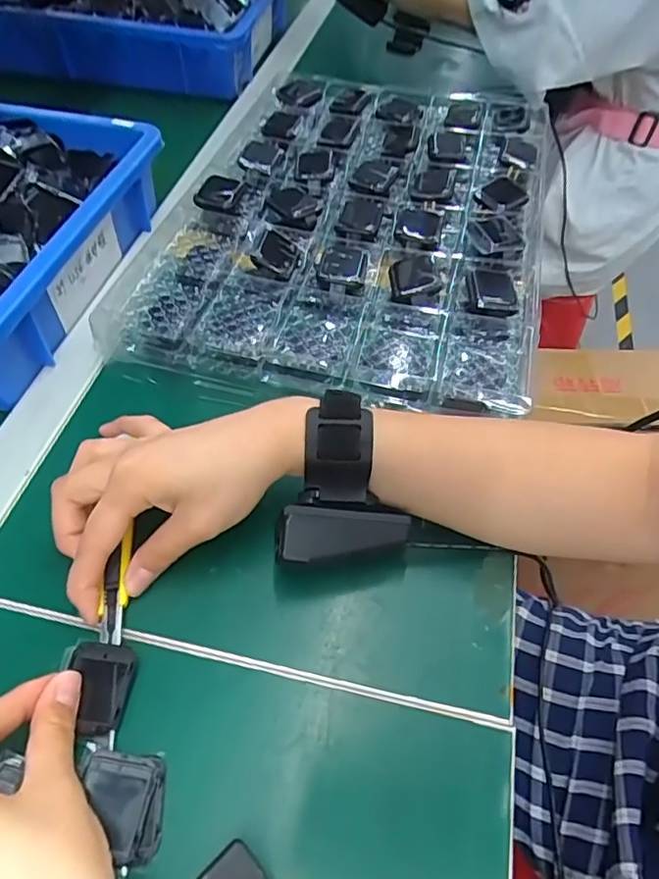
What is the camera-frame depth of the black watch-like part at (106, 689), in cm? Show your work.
Edge pixels: (101, 643), (101, 737)
True size parallel to the image plane ≈ 4.6 cm
Size in the image = 737 − 643 = 94 px
Focal length ≈ 560 px
Depth = focal length × true size / size in the image = 560 × 4.6 / 94 = 27.4 cm
